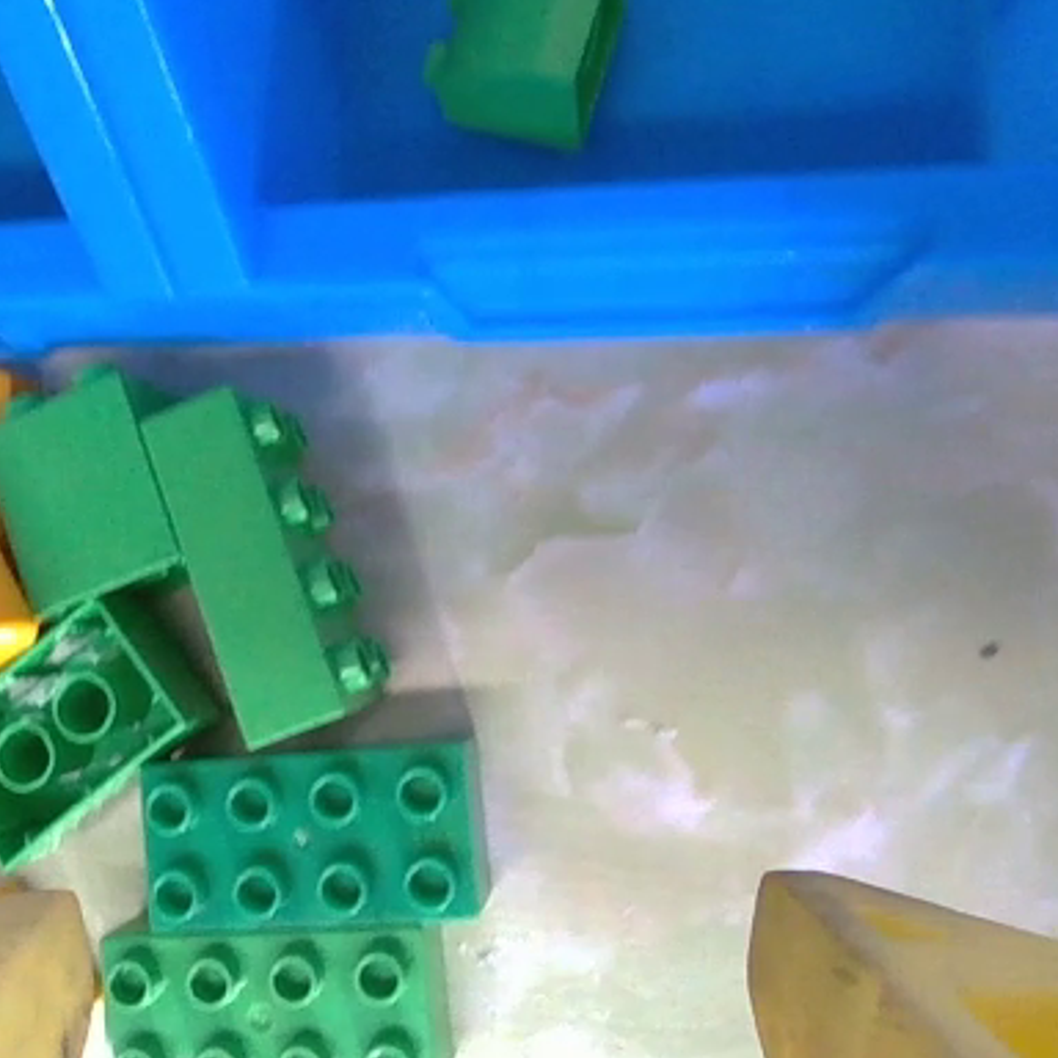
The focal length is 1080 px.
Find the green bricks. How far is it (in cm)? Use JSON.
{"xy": [307, 844], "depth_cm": 19.8}
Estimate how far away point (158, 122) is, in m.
0.15
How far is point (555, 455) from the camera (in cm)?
21.6
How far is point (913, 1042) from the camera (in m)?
0.07
